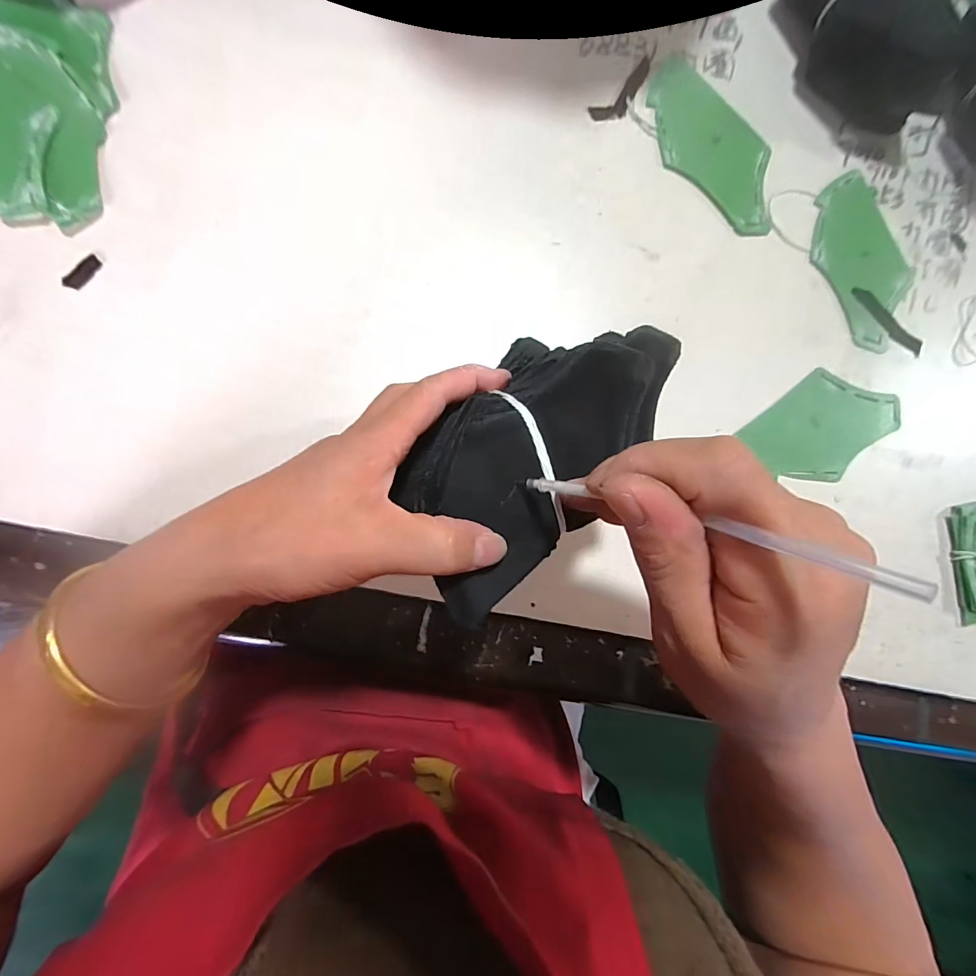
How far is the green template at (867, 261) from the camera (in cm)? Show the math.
Endpoints: (817, 196), (887, 348)
True size ≈ 12.3 cm
Apparent size = √((887 - 817)² + (348 - 196)²) = 167 px
Focal length ≈ 460 px
Depth = focal length × true size / apparent size = 460 × 12.3 / 167 = 33.9 cm
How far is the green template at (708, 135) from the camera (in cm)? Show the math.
Endpoints: (645, 96), (770, 225)
True size ≈ 13.1 cm
Apparent size = √((770 - 645)² + (225 - 96)²) = 180 px
Depth = focal length × true size / apparent size = 460 × 13.1 / 180 = 33.5 cm
